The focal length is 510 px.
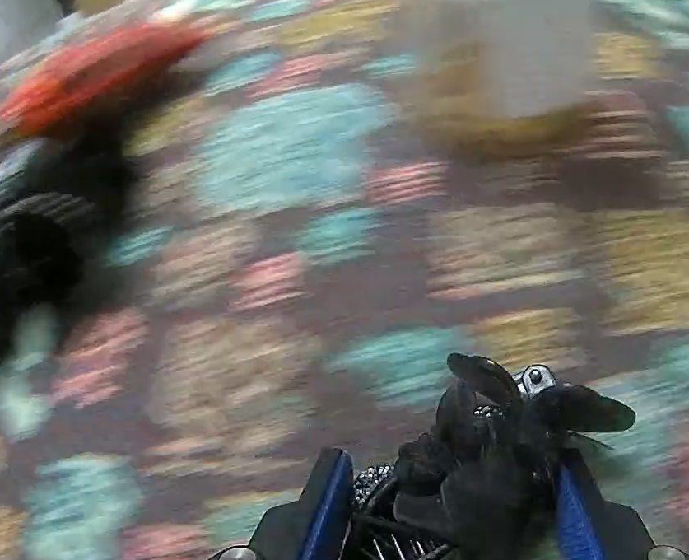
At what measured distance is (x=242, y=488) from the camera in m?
0.136

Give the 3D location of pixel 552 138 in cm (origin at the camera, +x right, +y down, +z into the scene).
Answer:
(8.2, -6.0, 19.0)

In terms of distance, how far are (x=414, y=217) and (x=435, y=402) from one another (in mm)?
72

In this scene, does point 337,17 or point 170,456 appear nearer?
point 170,456

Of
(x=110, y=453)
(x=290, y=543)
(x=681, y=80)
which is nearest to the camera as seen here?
(x=290, y=543)

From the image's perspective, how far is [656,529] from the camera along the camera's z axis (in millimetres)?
98

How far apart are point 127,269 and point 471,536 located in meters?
0.174

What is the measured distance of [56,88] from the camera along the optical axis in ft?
0.726

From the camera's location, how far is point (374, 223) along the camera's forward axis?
0.185 metres

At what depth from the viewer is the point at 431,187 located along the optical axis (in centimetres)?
18.9

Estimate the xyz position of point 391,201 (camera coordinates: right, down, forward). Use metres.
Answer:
(0.017, -0.029, 0.189)

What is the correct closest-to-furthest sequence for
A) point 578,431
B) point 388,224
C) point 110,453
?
point 578,431, point 110,453, point 388,224

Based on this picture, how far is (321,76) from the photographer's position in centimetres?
26.4

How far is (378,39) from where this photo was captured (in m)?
0.278

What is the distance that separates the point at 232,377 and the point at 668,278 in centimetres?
14.5

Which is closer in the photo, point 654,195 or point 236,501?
point 236,501

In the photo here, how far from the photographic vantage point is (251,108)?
0.855 feet

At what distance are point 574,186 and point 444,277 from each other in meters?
0.064

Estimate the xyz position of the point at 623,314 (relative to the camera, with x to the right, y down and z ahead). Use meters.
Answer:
(0.084, 0.009, 0.138)

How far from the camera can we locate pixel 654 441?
0.369ft

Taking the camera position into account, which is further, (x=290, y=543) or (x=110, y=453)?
(x=110, y=453)

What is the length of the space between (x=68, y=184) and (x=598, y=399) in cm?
22.5

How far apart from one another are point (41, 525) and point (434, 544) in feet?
0.468
